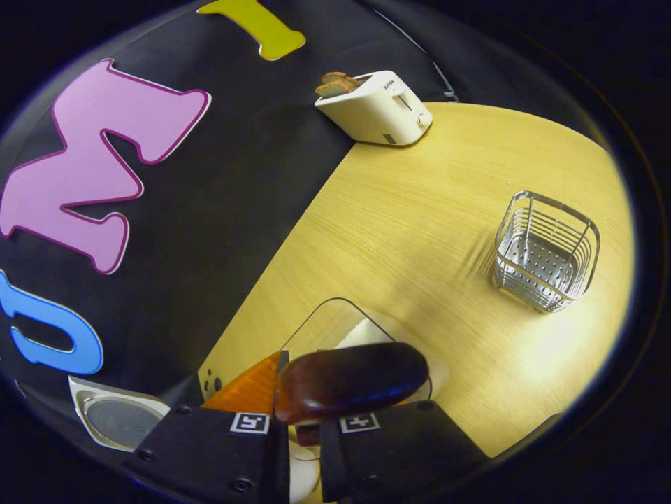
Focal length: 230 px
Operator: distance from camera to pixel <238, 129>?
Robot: Seen from the camera, pixel <238, 129> lies at a depth of 30.8 cm.
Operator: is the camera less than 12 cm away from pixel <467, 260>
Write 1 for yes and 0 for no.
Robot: 0
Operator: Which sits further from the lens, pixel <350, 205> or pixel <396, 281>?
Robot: Looking at pixel <396, 281> and pixel <350, 205>, the one further back is pixel <350, 205>.
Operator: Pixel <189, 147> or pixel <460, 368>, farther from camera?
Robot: Looking at pixel <189, 147> and pixel <460, 368>, the one further back is pixel <189, 147>.
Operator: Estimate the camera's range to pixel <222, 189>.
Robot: Pixel <222, 189> lies at roughly 34.5 cm from the camera.
